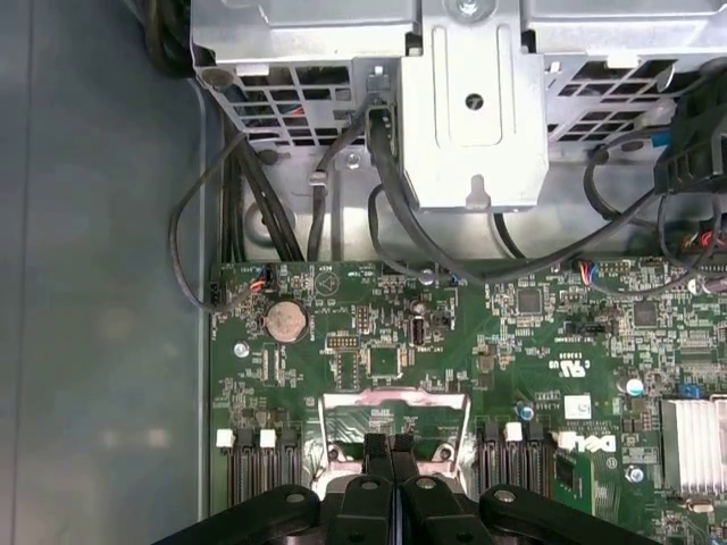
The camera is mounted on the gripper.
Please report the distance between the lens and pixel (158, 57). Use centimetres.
About 17.2 centimetres
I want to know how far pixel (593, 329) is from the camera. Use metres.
About 0.219 metres
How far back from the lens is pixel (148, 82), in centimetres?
About 17.3 centimetres
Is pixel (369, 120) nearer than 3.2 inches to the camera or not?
No
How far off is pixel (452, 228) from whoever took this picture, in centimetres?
About 24.5 centimetres
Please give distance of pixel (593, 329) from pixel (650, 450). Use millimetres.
About 67 millimetres
